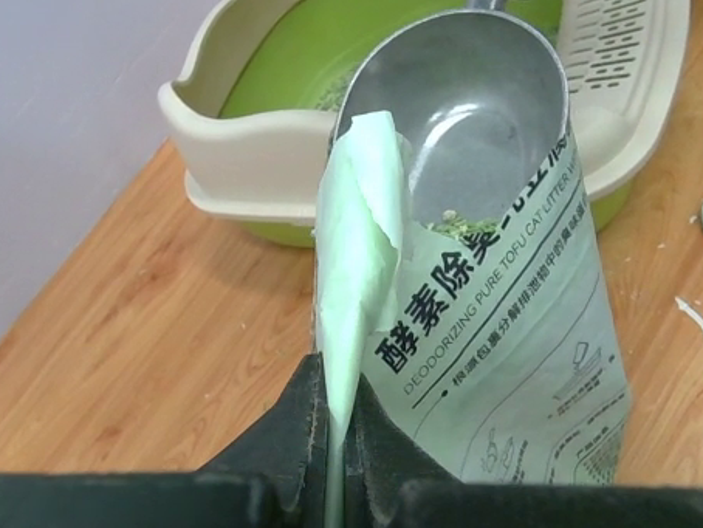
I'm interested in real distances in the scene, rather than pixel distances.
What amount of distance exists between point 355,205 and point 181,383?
41.1 centimetres

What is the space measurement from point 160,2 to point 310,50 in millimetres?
199

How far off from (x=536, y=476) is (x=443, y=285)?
0.11 meters

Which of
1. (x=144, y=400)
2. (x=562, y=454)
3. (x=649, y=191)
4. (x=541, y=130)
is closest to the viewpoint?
(x=541, y=130)

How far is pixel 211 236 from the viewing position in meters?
0.59

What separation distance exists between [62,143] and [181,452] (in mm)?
377

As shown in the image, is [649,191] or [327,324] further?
[649,191]

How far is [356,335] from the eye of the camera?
116 mm

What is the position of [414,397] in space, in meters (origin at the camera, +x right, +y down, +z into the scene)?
(0.017, 0.037, 0.166)

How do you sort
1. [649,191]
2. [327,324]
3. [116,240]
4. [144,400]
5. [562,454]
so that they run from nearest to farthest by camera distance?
[327,324] < [562,454] < [649,191] < [144,400] < [116,240]

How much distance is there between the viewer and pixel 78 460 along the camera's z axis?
19.45 inches

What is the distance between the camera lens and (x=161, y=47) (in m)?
0.69

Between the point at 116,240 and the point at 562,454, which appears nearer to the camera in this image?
the point at 562,454

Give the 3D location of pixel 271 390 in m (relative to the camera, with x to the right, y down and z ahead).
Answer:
(-0.060, 0.096, 0.450)

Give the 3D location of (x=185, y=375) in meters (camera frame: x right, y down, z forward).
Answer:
(-0.139, 0.093, 0.497)

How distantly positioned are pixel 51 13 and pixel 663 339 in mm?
612

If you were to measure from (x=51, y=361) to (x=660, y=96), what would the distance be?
1.833ft

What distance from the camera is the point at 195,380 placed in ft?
1.60

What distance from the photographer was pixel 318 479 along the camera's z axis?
0.261ft

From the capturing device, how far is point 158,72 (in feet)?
2.30

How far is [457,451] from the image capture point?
0.19 m

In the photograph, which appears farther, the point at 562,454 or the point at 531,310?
the point at 562,454

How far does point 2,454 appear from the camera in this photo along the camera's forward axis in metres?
0.54
